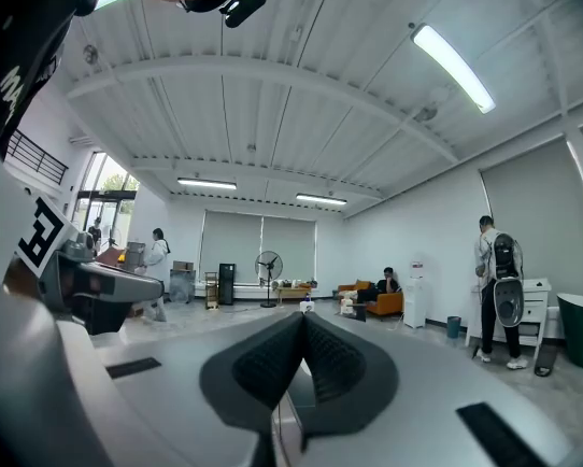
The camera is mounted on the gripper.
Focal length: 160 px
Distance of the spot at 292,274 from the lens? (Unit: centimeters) 473.6 cm
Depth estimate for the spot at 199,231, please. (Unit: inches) 170.5 in
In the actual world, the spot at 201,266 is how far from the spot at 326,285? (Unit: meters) 3.686 m
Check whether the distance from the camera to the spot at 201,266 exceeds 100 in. yes
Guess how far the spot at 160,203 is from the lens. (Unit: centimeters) 413.1 cm
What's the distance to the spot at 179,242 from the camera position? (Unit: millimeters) 4138 mm
